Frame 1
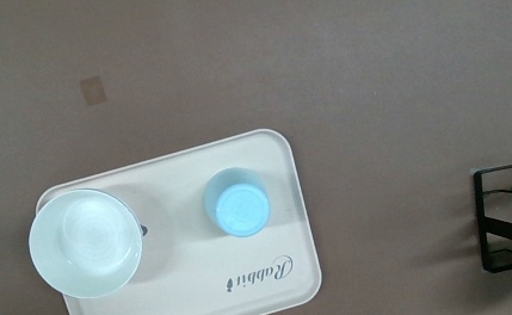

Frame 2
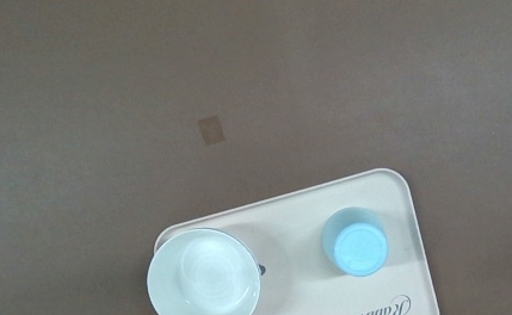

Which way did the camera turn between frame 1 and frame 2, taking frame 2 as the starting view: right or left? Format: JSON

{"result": "right"}

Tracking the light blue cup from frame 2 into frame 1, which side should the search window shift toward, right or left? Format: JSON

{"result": "left"}

